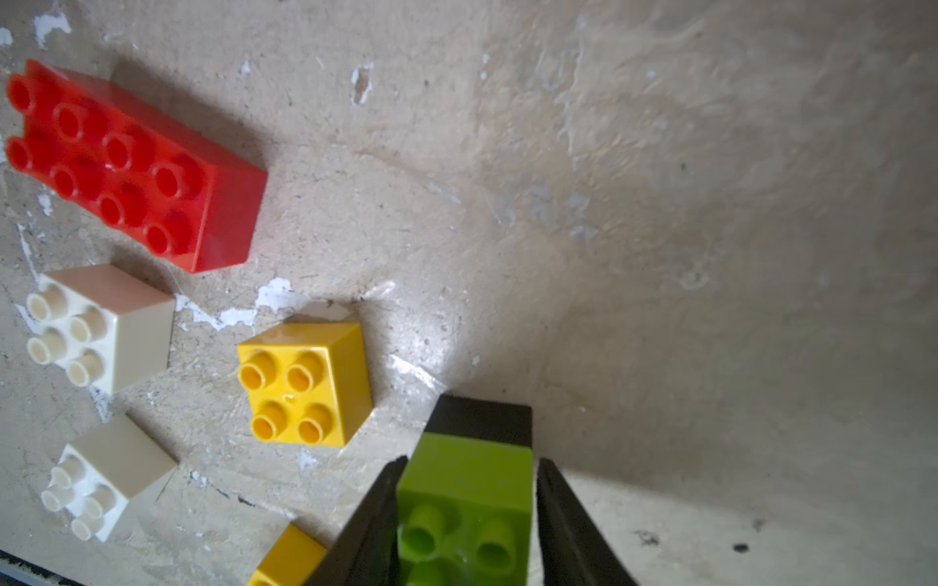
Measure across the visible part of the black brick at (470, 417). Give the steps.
Actual size ~ 3.1 cm
Edges: (432, 412), (532, 427)
Apparent size = sqrt((532 - 432)**2 + (427 - 412)**2) = 101 px
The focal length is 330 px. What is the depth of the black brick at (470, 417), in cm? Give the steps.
Depth = focal length * actual size / apparent size = 330 * 3.1 / 101 = 10.1 cm
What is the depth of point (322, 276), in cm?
11.2
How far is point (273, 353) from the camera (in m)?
0.099
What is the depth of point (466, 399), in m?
0.110
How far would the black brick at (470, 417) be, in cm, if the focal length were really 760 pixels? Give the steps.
Depth = focal length * actual size / apparent size = 760 * 3.1 / 101 = 23.3 cm
